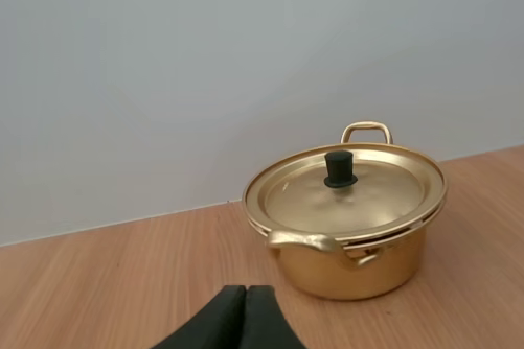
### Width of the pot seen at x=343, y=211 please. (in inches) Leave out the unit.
6.1

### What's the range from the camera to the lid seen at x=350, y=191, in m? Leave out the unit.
0.327

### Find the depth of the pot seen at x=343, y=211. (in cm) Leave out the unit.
30.6

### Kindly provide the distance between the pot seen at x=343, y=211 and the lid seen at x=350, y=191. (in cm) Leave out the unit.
2.8

